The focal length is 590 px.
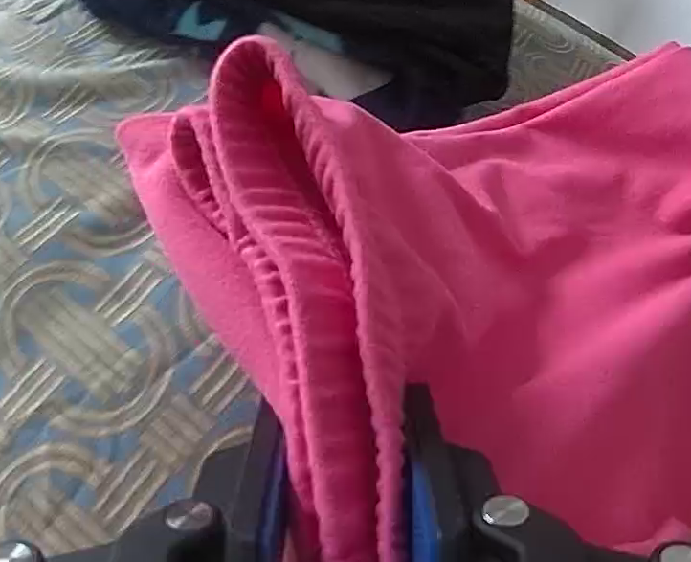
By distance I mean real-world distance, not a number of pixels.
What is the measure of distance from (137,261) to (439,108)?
0.599ft

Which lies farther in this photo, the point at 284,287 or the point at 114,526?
the point at 114,526

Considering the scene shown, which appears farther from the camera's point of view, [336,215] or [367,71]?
[367,71]

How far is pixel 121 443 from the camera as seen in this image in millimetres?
217

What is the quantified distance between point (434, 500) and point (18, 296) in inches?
8.87

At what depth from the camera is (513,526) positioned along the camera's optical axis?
0.254 ft

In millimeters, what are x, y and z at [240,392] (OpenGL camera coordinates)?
(-44, -46, -240)

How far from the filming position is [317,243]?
0.116 m

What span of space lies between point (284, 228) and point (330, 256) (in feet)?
0.036

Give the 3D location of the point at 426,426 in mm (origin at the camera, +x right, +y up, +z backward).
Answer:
(14, -26, -103)

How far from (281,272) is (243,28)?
0.269 meters

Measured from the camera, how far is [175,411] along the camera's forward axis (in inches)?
9.03

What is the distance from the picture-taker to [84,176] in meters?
0.284

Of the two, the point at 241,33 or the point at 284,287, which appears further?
the point at 241,33

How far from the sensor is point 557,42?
0.473 metres

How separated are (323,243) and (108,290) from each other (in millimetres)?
171

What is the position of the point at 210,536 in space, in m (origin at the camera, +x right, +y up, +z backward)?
(-0.019, -0.037, -0.077)

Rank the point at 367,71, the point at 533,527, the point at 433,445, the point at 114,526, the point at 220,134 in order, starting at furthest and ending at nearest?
the point at 367,71, the point at 114,526, the point at 220,134, the point at 433,445, the point at 533,527

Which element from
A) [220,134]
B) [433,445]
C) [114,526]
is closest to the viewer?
[433,445]

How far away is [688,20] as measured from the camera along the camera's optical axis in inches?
58.24

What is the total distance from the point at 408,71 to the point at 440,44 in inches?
1.00

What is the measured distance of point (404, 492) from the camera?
0.097m

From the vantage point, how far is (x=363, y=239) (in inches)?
4.47
